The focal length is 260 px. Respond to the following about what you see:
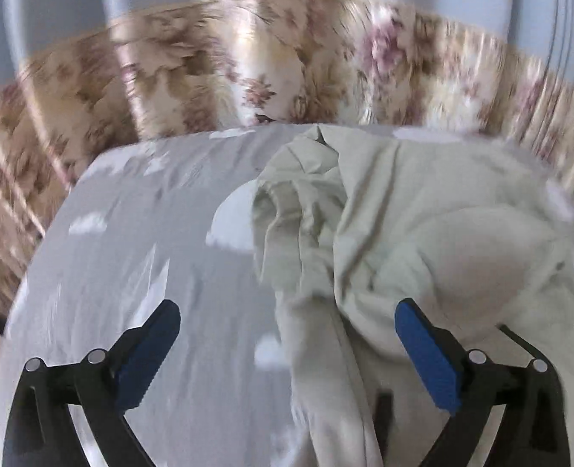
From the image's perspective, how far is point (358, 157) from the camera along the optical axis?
23.8 centimetres

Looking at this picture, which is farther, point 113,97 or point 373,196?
point 113,97

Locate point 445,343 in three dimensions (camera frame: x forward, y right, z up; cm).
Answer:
(7.0, 5.2, -3.6)

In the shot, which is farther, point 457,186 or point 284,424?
point 457,186

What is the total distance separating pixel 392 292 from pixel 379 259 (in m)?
0.029

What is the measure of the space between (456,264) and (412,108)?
0.512 meters

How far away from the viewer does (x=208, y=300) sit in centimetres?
22.3

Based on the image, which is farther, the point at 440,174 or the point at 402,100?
the point at 402,100

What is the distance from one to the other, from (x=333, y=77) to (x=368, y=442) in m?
0.595

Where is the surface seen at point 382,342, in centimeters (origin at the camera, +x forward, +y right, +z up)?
(16.1, 6.5, -7.4)

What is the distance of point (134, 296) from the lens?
0.222 meters

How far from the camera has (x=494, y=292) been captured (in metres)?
0.168

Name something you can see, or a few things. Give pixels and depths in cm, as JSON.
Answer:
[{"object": "grey patterned bed", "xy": [123, 262], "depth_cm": 24.8}]

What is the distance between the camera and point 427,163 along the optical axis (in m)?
0.250

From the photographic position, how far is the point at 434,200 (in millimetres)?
228

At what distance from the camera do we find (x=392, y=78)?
16.46 inches

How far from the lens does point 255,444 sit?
0.468ft

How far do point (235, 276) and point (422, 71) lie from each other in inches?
22.99
